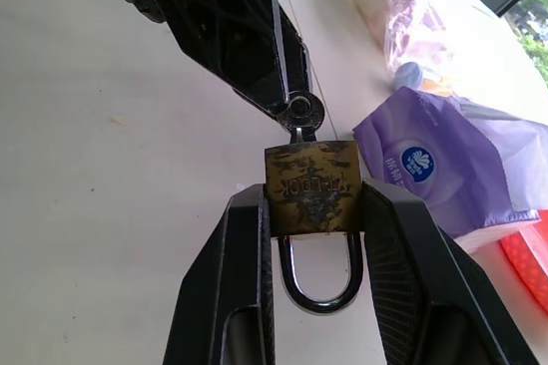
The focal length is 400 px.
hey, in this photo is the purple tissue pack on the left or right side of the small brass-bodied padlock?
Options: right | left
right

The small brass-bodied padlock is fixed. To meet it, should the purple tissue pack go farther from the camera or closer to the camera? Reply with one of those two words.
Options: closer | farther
closer

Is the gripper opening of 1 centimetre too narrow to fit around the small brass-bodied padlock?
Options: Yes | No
Yes

